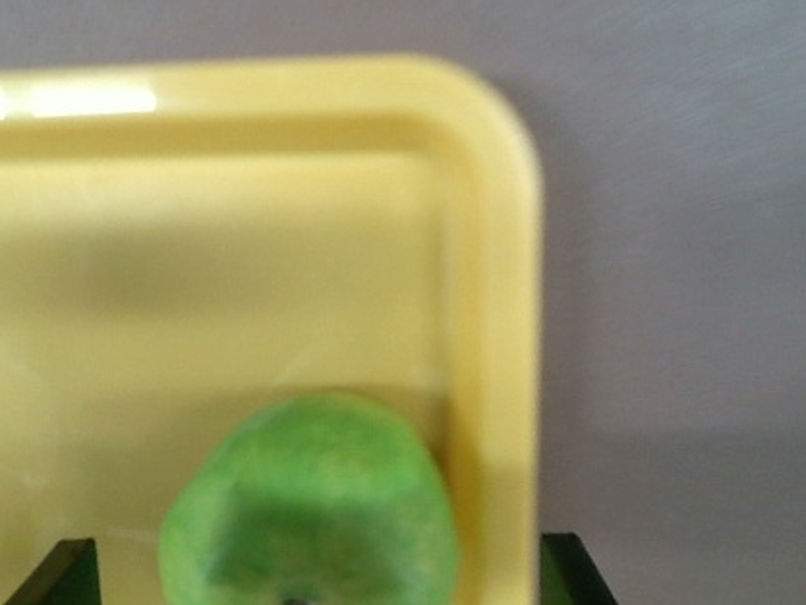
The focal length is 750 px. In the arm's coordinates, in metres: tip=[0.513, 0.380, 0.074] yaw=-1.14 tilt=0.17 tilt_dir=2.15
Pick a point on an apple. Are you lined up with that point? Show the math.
Apple: at (312, 553)
Going straight down, the gripper lands at: (324, 541)
Offset right in the picture ≈ -0.003 m
Offset up in the picture ≈ -0.003 m
Picture right, in the arm's axes = (cos(yaw), sin(yaw)) = (cos(-1.14), sin(-1.14)) = (0.418, -0.909)
Picture up, in the arm's axes = (-sin(yaw), cos(yaw)) = (0.909, 0.418)
Move = offset right * picture right + offset up * picture up = -0.003 * (0.418, -0.909) + (-0.003) * (0.909, 0.418) = (-0.004, 0.001) m
New position = tip + move = (0.513, 0.380) + (-0.004, 0.001) = (0.509, 0.381) m
Length of the move = sqrt((-0.004)^2 + 0.001^2) = 0.004 m
Lined up (within 0.02 m)? 0.004 < 0.02, so yes
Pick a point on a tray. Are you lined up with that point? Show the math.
Tray: at (31, 283)
Going straight down, the gripper lands at: (324, 541)
Offset right in the picture ≈ -0.110 m
Offset up in the picture ≈ 0.047 m
Picture right, in the arm's axes = (cos(yaw), sin(yaw)) = (cos(-1.14), sin(-1.14)) = (0.418, -0.909)
Picture up, in the arm's axes = (-sin(yaw), cos(yaw)) = (0.909, 0.418)
Move = offset right * picture right + offset up * picture up = -0.110 * (0.418, -0.909) + 0.047 * (0.909, 0.418) = (-0.003, 0.120) m
New position = tip + move = (0.513, 0.380) + (-0.003, 0.120) = (0.510, 0.500) m
Length of the move = sqrt((-0.003)^2 + 0.120^2) = 0.120 m
Lined up (within 0.02 m)? 0.120 >= 0.02, so no
